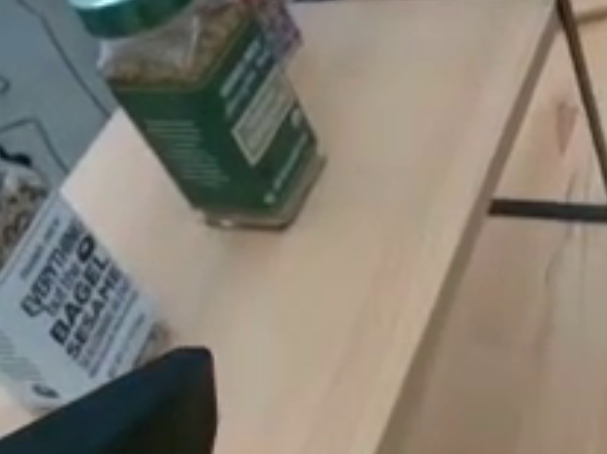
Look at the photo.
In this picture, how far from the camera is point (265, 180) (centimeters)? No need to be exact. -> Its depth is about 34 cm.
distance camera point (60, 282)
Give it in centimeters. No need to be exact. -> I'd estimate 30 cm.
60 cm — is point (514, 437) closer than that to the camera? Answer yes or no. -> yes
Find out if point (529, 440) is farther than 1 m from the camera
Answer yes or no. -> no
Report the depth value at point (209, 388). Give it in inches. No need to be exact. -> Point (209, 388) sits about 4 in away.
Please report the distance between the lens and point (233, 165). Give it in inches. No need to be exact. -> Estimated at 13 in.
